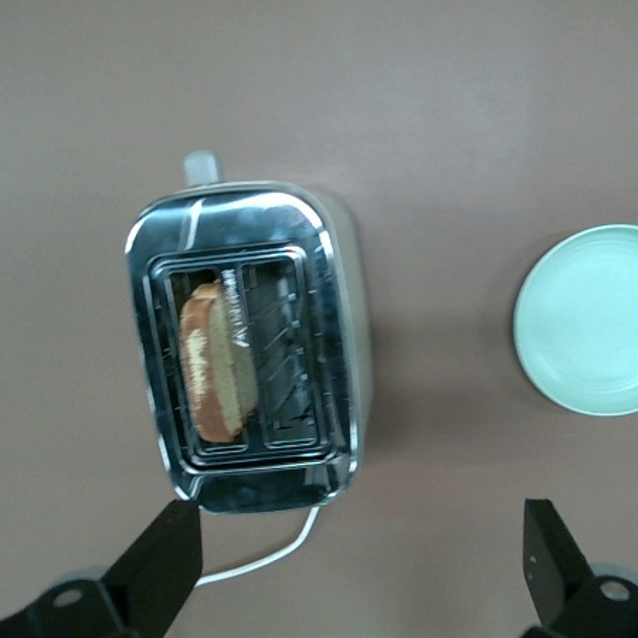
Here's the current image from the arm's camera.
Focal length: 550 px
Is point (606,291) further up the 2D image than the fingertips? yes
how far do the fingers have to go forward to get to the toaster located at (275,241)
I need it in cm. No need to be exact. 22 cm
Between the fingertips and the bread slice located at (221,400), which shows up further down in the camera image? the fingertips
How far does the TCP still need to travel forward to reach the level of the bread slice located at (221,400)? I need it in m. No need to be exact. 0.20 m
